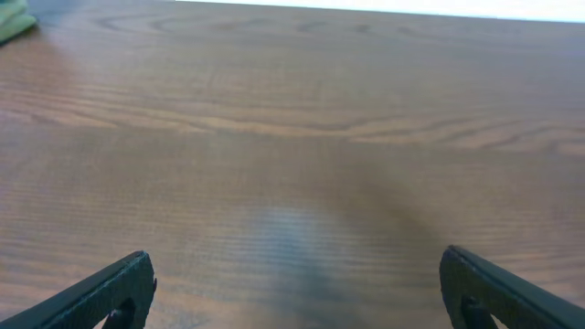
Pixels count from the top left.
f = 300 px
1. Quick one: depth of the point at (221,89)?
36.4 centimeters
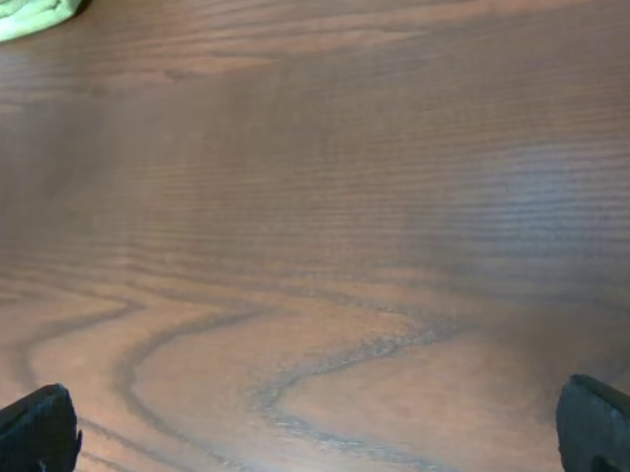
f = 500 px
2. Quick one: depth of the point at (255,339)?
26.5 centimeters
